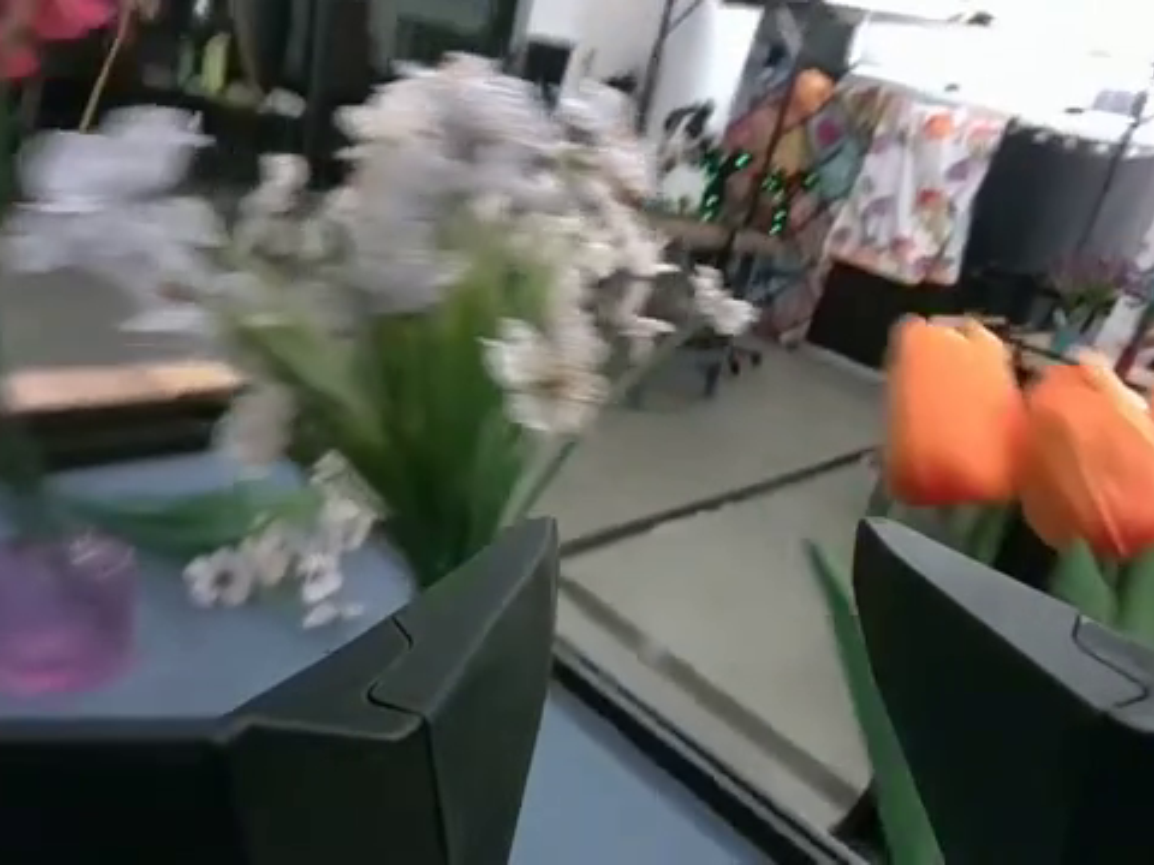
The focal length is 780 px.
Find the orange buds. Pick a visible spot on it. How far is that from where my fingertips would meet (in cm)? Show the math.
Where the fingertips would meet: at (728, 557), depth ≈ 10.9 cm
Orange buds: at (1090, 457), depth ≈ 16.3 cm
Forward = object depth - fingertip depth = 16.3 - 10.9 = 5.4 cm
Right of the fingertips ≈ 8.2 cm
Down from the fingertips ≈ -1.1 cm
Straight-line distance = √(forward² + right² + down²) = √(5.4² + 8.2² + (-1.1)²) = 9.9 cm
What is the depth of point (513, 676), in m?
0.08
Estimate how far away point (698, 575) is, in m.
2.33
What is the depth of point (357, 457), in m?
0.25
